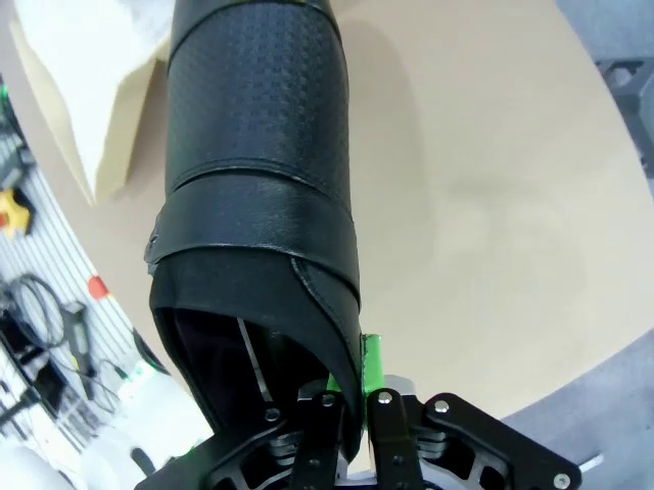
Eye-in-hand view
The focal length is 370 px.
<question>What distance is the surface at <431, 184> from the camera at?</question>
<answer>30.9 cm or so.</answer>
<question>What depth would a depth sensor at the camera report for the surface at <589, 403>?</question>
<answer>Approximately 121.2 cm.</answer>
<question>How far away from the viewer does the surface at <195, 166> sit?</question>
<answer>About 11.4 cm.</answer>
<question>Give the depth of the surface at <167, 426> relative to the camera.</question>
<answer>51.9 cm from the camera.</answer>
<question>How far off is the surface at <614, 53> from whoever took this picture?</question>
<answer>Depth: 82.9 cm.</answer>
